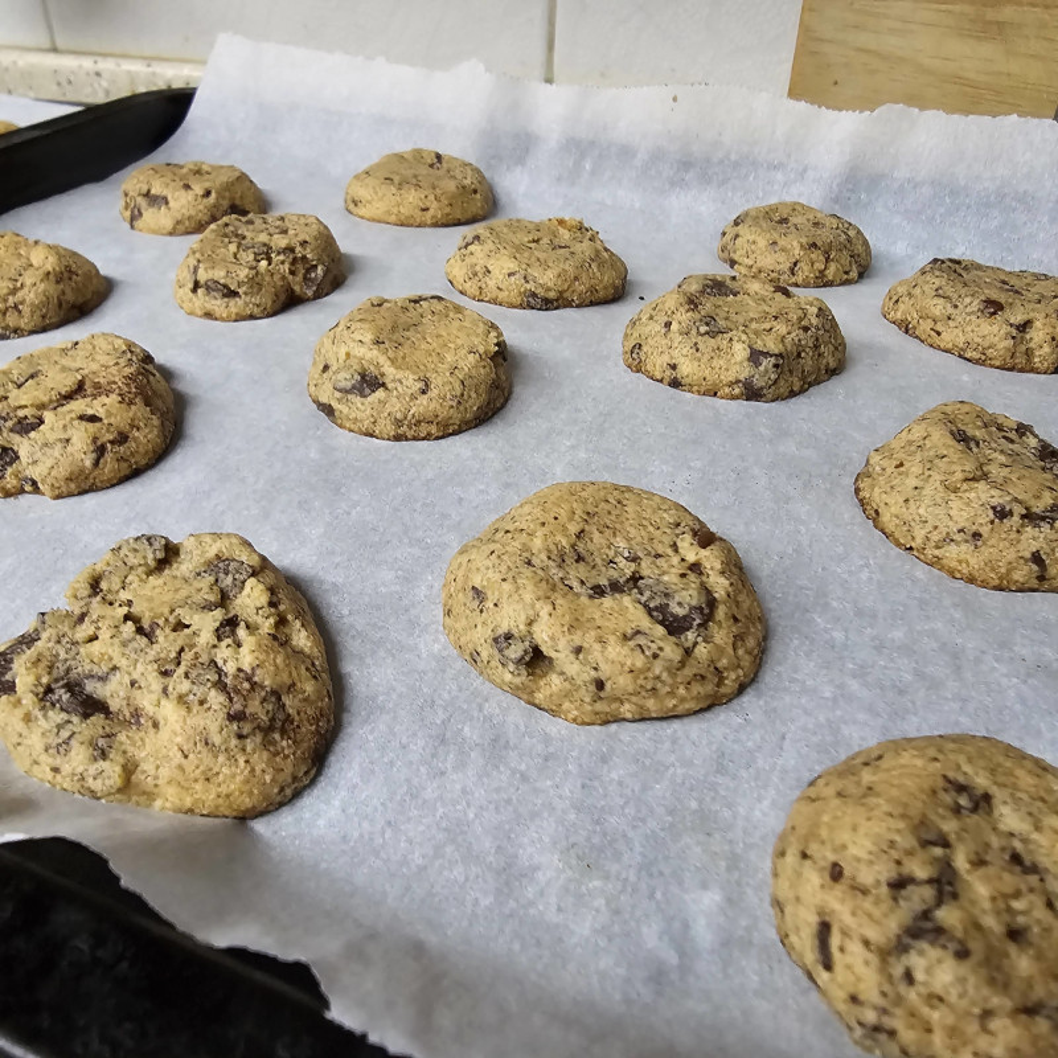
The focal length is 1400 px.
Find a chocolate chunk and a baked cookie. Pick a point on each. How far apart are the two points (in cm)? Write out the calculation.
Chocolate chunk: pixel (74, 698), depth ~ 25.2 cm
Baked cookie: pixel (603, 606), depth ~ 26.7 cm
Offset across the image ~ 9.7 cm
Depth offset = 26.7 - 25.2 = 1.5 cm
Total distance = sqrt(offset across the image**2 + depth offset**2) = sqrt(9.7**2 + 1.5**2) = 9.8 cm
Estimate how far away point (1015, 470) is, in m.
0.299
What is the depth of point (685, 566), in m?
0.278
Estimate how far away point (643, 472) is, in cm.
32.4
